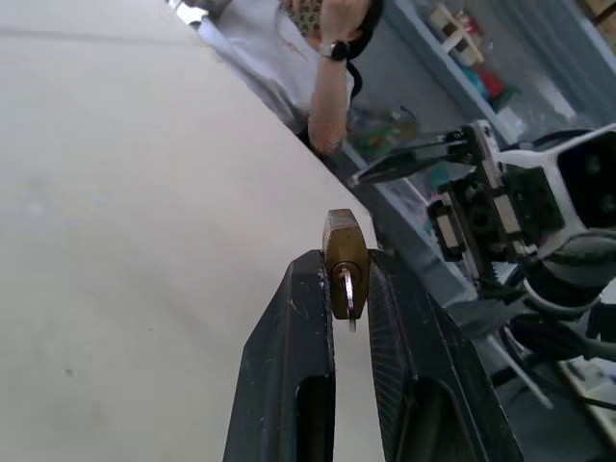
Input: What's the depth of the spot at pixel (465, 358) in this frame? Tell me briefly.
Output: Estimated at 6.5 centimeters.
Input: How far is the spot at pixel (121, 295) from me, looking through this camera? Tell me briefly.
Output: Looks like 16.7 centimeters.
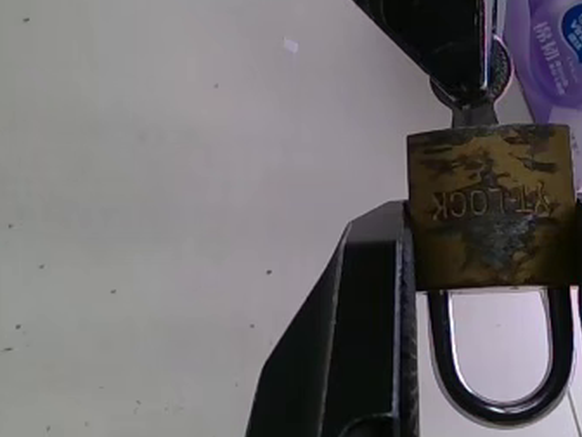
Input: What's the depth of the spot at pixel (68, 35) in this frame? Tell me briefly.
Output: Estimated at 20.6 centimeters.
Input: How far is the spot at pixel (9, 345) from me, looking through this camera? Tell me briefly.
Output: Looks like 16.9 centimeters.
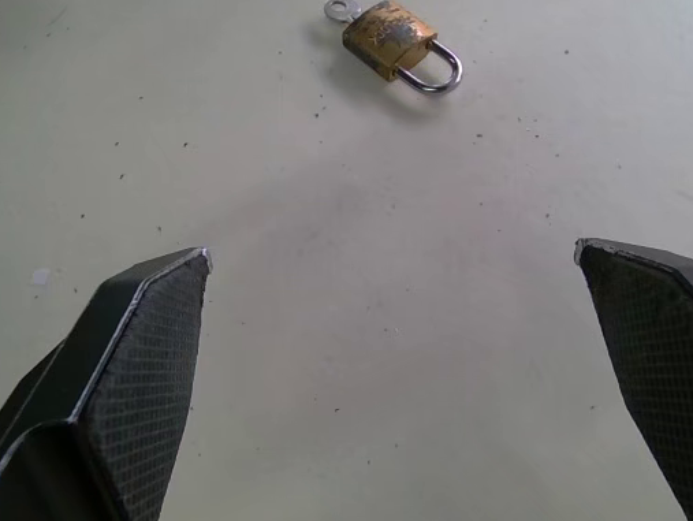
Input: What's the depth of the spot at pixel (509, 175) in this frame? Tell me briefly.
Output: Estimated at 17.5 centimeters.
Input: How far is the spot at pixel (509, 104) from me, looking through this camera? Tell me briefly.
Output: Looks like 18.7 centimeters.
